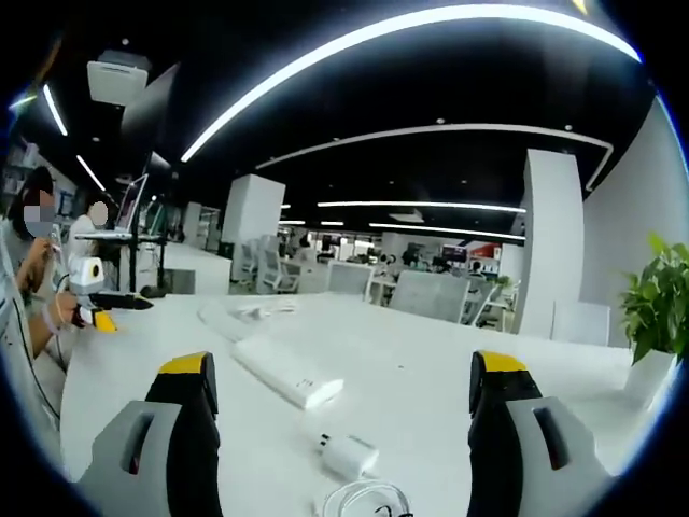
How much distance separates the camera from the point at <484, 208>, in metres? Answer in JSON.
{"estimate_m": 3.647}

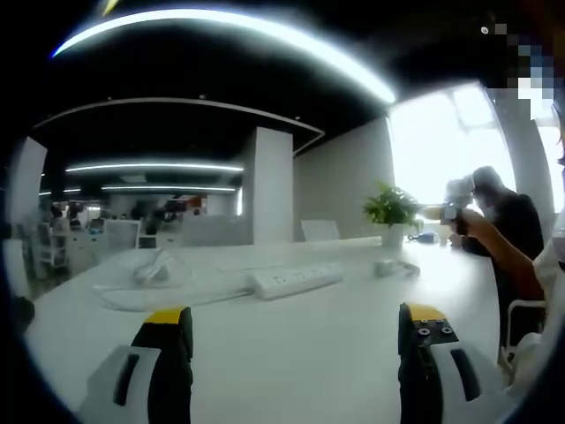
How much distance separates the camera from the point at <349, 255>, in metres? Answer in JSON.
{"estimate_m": 0.662}

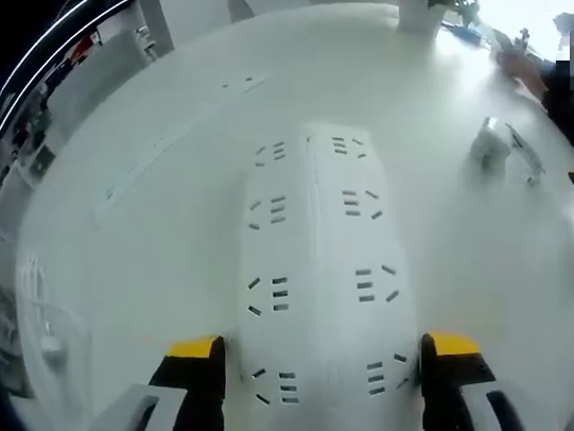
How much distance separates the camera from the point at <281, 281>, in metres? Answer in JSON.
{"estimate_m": 0.096}

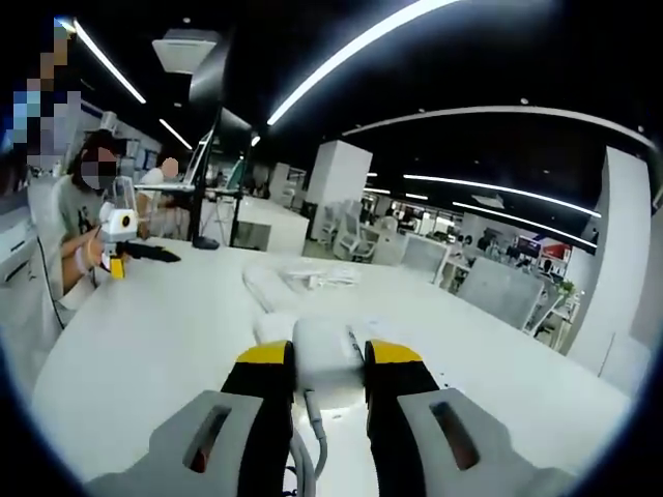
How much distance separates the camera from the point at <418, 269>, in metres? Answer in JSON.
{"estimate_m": 1.872}

